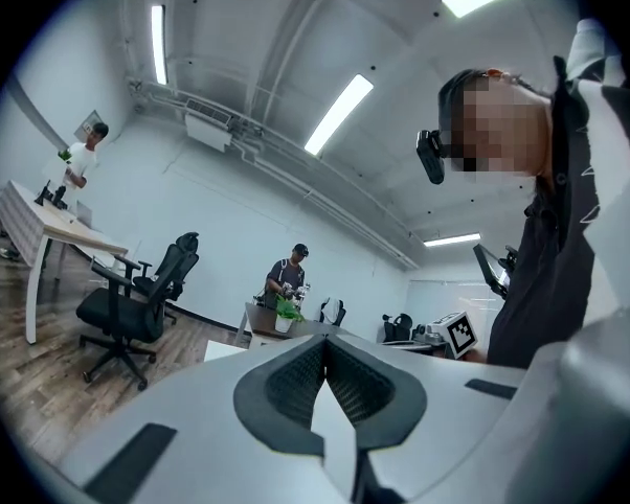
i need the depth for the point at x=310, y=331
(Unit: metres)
It's roughly 1.183 metres from the lens.

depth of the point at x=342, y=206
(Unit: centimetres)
Close to 360.0 centimetres.

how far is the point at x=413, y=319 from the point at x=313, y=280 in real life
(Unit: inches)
The distance is about 118.2 inches.

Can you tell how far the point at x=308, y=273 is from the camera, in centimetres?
Roughly 313.7 centimetres.

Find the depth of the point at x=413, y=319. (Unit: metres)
That's 3.628 metres.

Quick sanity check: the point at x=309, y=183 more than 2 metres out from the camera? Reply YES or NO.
YES.

